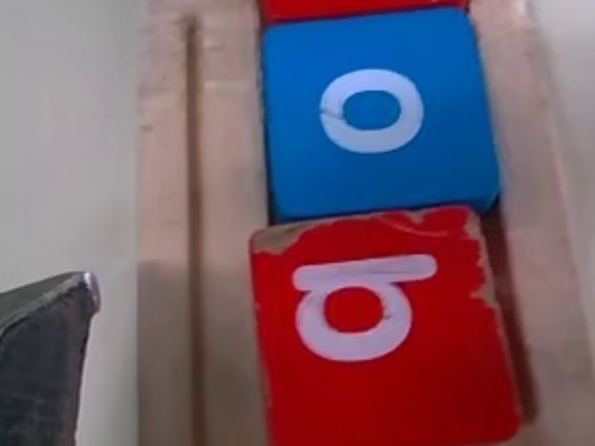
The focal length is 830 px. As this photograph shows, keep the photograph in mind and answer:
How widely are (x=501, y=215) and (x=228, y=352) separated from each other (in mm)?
42

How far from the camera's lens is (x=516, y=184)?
0.381ft

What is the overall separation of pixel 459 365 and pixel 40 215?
0.211 ft

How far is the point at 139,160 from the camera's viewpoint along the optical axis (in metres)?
0.123

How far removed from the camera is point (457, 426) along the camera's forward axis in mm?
99

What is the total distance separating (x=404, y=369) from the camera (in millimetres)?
102

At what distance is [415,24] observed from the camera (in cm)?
12.2

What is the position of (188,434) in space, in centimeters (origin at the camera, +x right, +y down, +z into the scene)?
(-1.4, 2.8, 10.9)

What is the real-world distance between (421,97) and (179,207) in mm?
38

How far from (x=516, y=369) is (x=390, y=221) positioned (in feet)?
0.082

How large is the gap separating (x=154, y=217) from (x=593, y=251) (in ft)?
0.203

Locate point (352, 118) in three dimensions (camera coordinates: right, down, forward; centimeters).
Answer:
(0.8, -1.5, 11.7)

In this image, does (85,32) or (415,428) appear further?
(85,32)

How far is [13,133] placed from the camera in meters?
0.128

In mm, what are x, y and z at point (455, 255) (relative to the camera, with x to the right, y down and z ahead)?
(20, 4, 107)

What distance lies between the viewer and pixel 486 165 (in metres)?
0.114

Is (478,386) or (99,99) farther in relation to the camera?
(99,99)

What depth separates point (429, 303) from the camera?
105 mm

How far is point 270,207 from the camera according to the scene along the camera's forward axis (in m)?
0.117

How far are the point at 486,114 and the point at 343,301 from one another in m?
0.034
